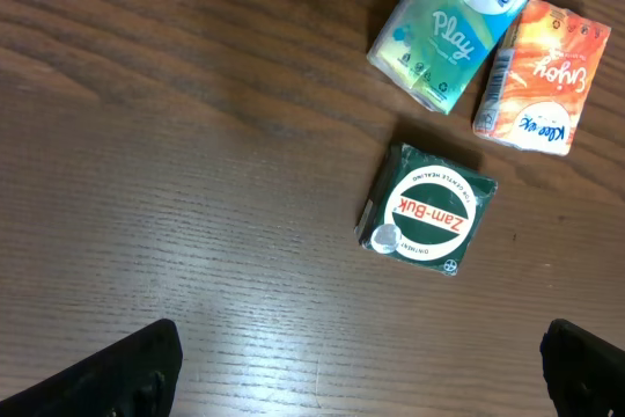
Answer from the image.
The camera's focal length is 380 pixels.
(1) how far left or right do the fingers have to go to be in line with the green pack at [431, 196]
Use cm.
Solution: Seen from the wrist camera, the green pack at [431, 196] is offset from the fingertips by 4.1 centimetres to the right.
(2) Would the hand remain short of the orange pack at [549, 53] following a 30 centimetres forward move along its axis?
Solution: no
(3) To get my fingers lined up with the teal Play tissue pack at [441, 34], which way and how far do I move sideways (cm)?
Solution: Taken left-right from the claw, the teal Play tissue pack at [441, 34] is located 4.1 centimetres to the right.
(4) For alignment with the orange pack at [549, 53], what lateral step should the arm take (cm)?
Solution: The arm's lateral step to align the jaws with the orange pack at [549, 53] is 10.3 centimetres to the right.
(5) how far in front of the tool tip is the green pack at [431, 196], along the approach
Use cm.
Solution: Along where the gripper points, the separation between its tips and the green pack at [431, 196] is 11.7 centimetres.
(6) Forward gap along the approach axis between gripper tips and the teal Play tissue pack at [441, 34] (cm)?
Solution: The forward offset of the teal Play tissue pack at [441, 34] from the gripper's fingertips along the gripper's pointing direction is 12.9 centimetres.
